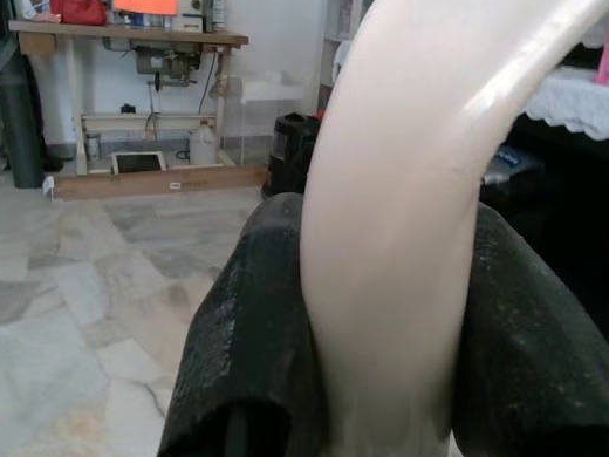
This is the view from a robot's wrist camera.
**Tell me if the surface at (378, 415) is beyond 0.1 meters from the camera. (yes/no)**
No

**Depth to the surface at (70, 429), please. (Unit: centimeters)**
About 98.6 centimeters

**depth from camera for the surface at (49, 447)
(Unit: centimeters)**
About 94.8 centimeters

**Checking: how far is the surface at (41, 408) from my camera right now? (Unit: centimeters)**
About 102.5 centimeters

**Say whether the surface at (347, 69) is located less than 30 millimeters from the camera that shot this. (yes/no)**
No

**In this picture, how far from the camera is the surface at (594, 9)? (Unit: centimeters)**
About 7.3 centimeters

